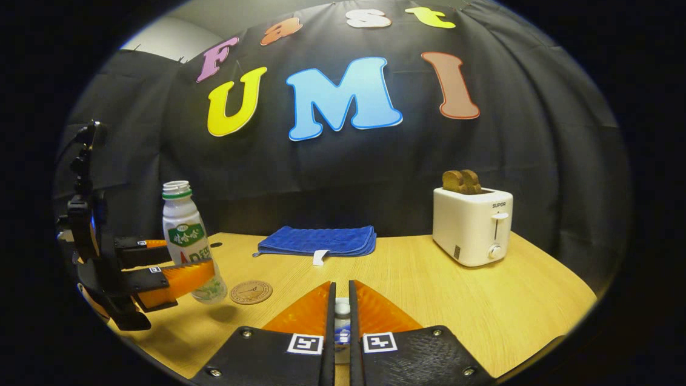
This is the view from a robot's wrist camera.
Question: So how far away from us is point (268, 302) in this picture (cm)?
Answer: approximately 27.9 centimeters

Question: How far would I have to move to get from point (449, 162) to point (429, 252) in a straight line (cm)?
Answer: approximately 31.7 centimeters

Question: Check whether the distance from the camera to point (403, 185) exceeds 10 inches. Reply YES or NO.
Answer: YES

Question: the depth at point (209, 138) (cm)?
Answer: approximately 67.7 centimeters

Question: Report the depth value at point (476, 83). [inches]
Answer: approximately 18.4 inches

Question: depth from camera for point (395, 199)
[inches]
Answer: approximately 23.0 inches

